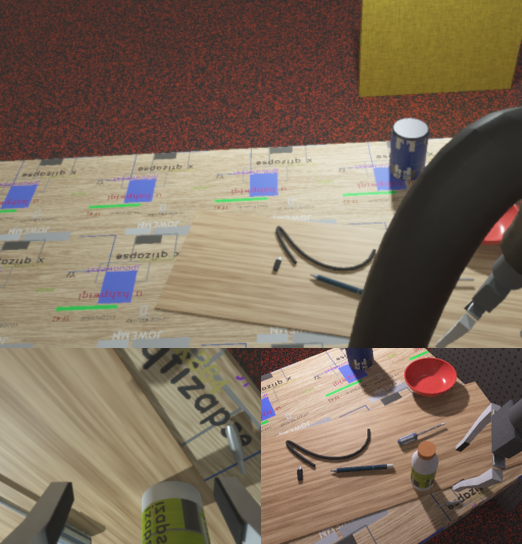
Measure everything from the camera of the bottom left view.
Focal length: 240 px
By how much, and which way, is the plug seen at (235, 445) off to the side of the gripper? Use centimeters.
5.9 to the right
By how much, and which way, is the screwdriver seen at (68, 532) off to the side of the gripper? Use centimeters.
6.4 to the left
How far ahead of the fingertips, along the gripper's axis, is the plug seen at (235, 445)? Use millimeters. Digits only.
28
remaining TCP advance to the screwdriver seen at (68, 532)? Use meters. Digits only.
0.058
